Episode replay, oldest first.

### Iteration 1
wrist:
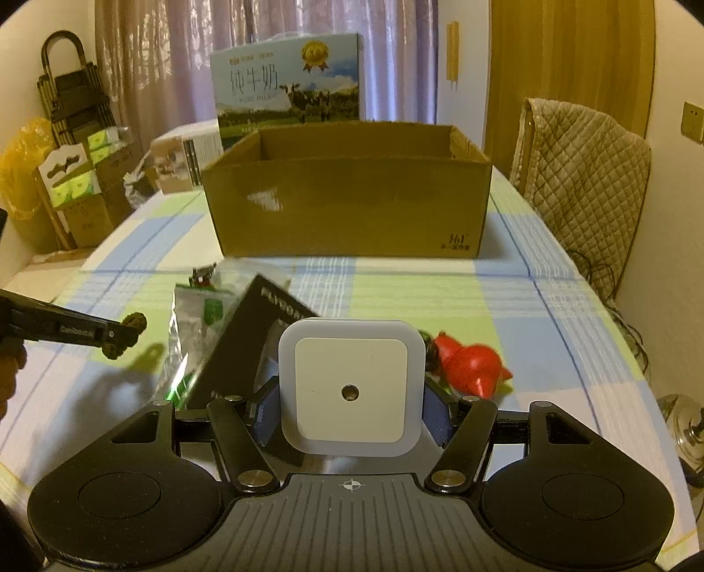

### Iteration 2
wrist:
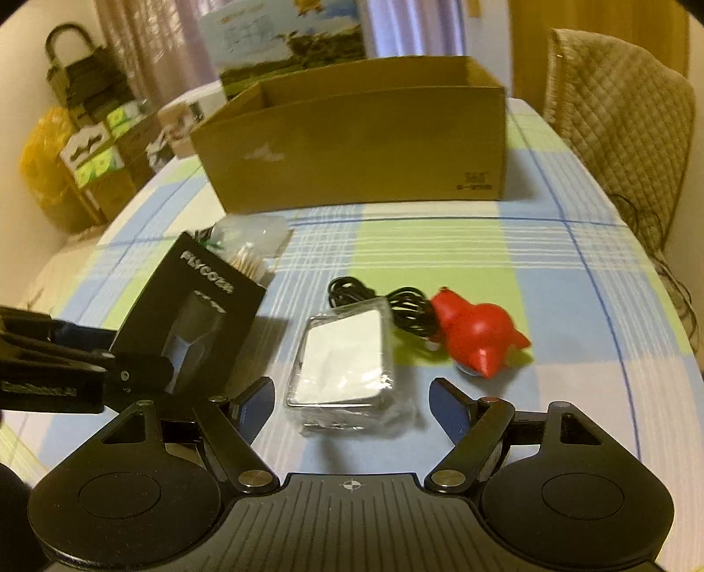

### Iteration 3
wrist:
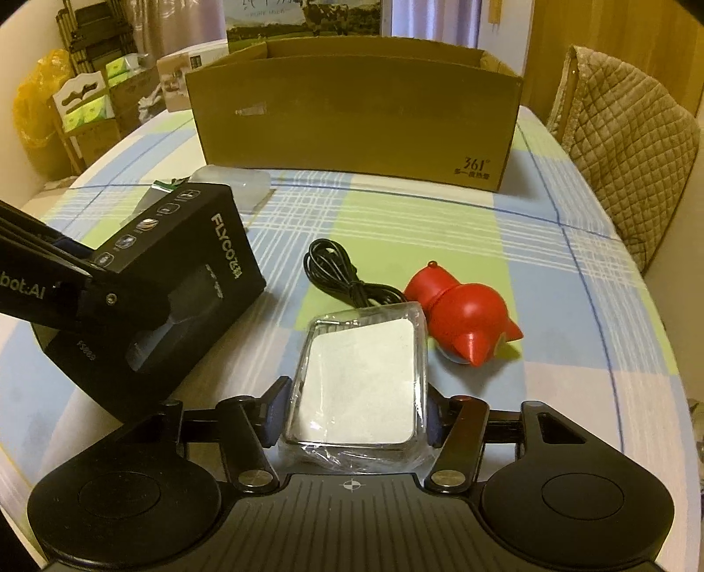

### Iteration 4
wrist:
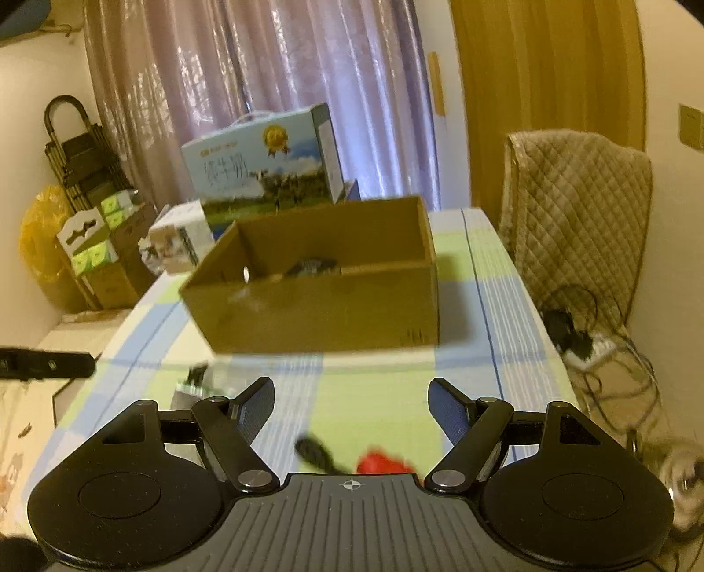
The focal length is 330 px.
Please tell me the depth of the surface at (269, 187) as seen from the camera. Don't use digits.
five hundred sixty-one millimetres
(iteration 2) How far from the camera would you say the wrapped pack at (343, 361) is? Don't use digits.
one hundred eighty-nine millimetres
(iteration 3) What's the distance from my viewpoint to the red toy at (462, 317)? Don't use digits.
one hundred sixty-three millimetres
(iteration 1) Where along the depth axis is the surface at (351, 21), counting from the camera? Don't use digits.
one thousand sixty-one millimetres
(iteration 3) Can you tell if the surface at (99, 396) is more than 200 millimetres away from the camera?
nope
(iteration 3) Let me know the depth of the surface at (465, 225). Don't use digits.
two hundred seventy-five millimetres
